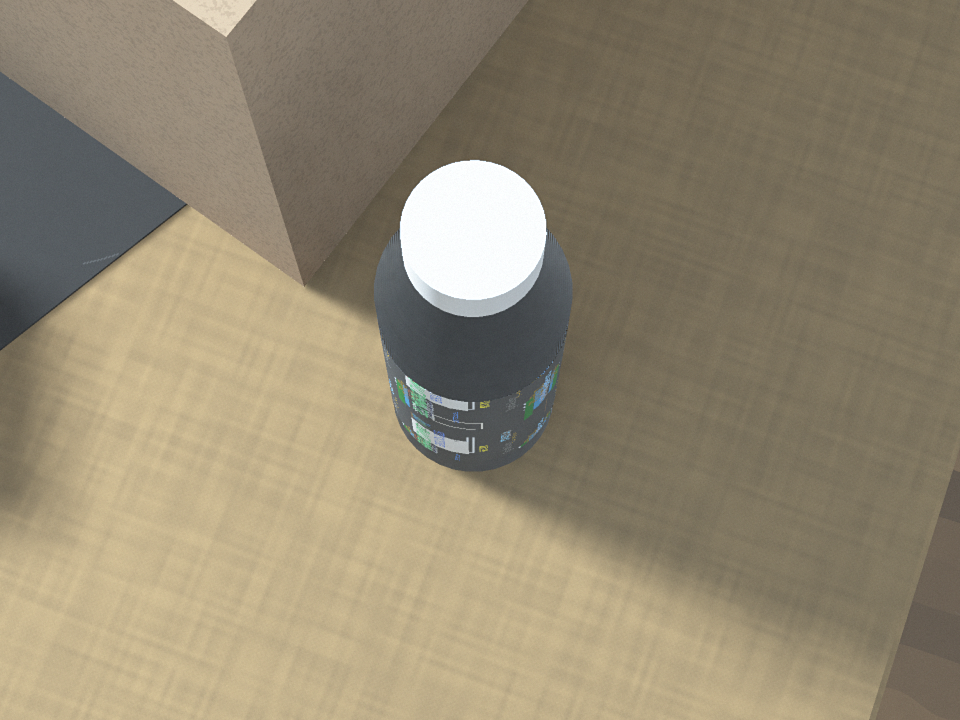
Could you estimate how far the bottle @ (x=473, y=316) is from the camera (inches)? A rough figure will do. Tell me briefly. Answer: 15 inches, roughly.
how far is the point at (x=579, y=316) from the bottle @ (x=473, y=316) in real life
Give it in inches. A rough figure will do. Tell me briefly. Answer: Best guess: 6 inches.
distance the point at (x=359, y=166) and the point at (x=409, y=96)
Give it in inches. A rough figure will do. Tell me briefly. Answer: Around 1 inch, point to point.
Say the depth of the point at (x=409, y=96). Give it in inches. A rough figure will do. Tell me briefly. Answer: The point at (x=409, y=96) sits about 20 inches away.
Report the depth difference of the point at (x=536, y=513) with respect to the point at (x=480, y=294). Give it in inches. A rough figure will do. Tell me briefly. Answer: The point at (x=536, y=513) is farther by 5 inches.
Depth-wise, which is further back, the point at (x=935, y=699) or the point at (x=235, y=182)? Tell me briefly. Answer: The point at (x=935, y=699), by depth.
